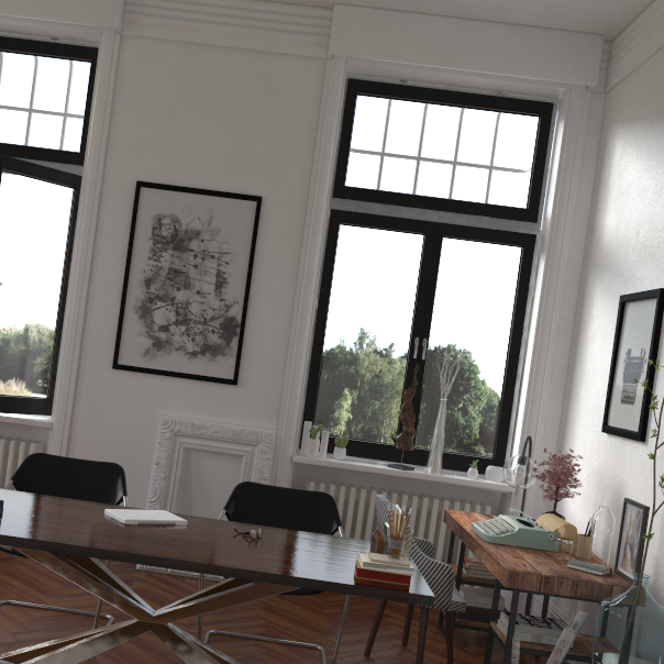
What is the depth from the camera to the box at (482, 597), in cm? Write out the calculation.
Edge pixels: (460, 591), (508, 598)
Physical size across the view: about 30.4 cm
Size in the image = sqrt((508 - 460)^2 + (598 - 591)^2) = 49 px
Focal length: about 970 px
Depth = focal length * physical size / size in the image = 970 * 30.4 / 49 = 601.8 cm
